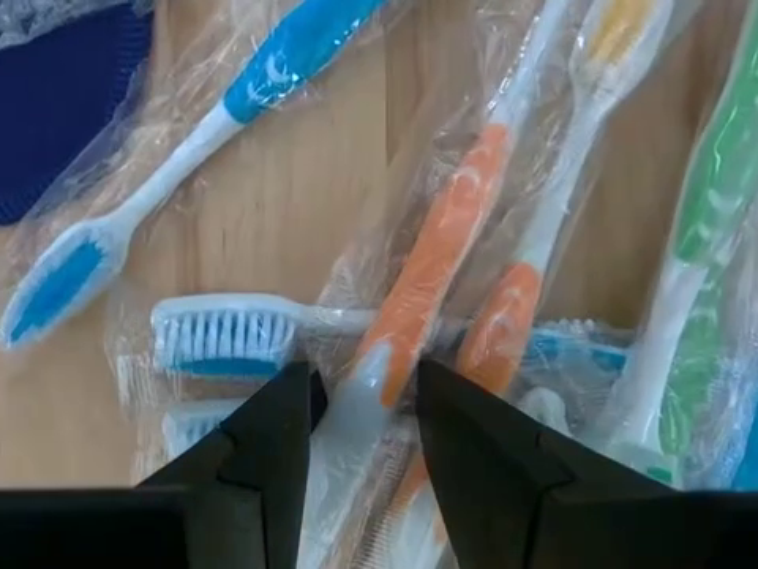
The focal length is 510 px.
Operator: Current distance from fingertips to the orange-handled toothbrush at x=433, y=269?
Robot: 1.1 in from the fingertips.
